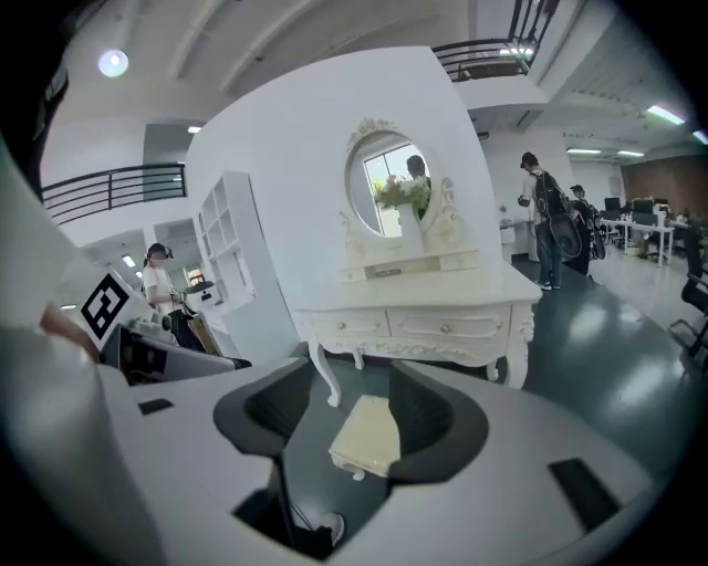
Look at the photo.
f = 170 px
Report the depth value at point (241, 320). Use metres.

Approximately 1.194 meters.

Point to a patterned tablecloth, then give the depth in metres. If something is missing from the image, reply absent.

absent

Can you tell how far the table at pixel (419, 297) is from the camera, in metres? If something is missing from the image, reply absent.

The depth is 0.528 meters.

